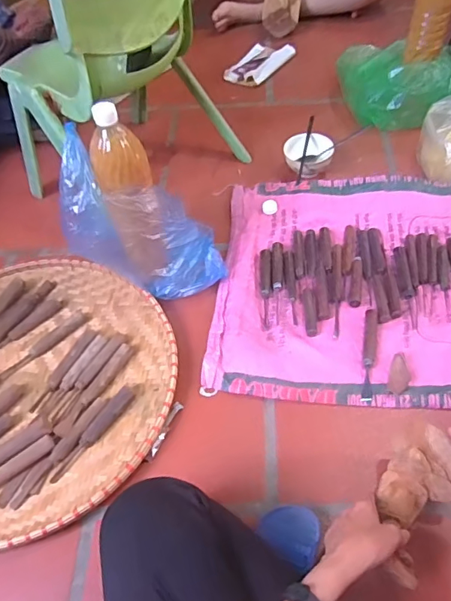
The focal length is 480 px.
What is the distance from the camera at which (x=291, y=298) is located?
2.836 ft

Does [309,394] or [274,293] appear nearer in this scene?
[309,394]

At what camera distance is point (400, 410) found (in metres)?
0.699

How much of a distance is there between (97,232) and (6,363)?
0.272m

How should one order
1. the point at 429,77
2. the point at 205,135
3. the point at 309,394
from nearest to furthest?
the point at 309,394 < the point at 429,77 < the point at 205,135

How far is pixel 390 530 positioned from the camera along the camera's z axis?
510 millimetres

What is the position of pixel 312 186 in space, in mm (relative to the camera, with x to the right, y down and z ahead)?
(182, -232, 994)

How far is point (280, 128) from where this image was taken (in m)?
1.192

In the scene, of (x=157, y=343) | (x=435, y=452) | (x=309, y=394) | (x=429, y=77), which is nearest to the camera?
(x=435, y=452)

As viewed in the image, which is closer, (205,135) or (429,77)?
(429,77)

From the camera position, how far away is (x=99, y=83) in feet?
2.703

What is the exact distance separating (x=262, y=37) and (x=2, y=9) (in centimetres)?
74.5

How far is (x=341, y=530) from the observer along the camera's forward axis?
1.676 ft

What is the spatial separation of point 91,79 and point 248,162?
41.0cm

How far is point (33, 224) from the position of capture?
106.7 centimetres

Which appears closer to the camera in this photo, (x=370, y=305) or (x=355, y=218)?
(x=370, y=305)

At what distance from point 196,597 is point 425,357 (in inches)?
20.29

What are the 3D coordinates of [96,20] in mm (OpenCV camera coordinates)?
(-185, -406, 745)

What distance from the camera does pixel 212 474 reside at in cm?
69.0

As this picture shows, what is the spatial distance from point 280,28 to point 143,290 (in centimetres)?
101.4

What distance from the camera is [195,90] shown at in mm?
1052

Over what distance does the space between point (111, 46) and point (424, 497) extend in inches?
31.64

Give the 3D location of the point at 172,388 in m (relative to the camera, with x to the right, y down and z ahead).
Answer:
(-0.081, 0.138, 0.742)
